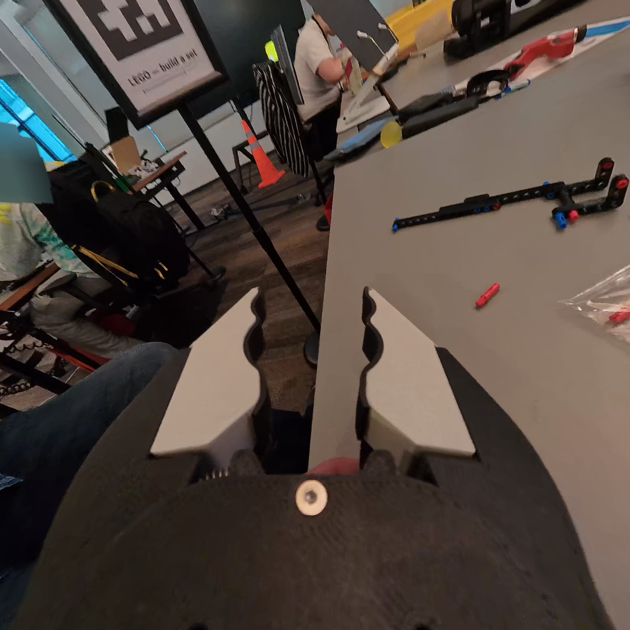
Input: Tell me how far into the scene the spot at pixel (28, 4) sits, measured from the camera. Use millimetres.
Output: 3327 millimetres.
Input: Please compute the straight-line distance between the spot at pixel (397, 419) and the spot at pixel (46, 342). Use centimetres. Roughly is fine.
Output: 154 centimetres.
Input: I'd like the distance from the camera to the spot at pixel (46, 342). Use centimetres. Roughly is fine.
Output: 110 centimetres.
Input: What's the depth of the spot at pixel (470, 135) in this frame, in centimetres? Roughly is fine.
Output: 40 centimetres.
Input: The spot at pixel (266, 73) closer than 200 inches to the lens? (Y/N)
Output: Y.
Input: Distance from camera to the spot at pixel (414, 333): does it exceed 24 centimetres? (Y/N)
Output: N.
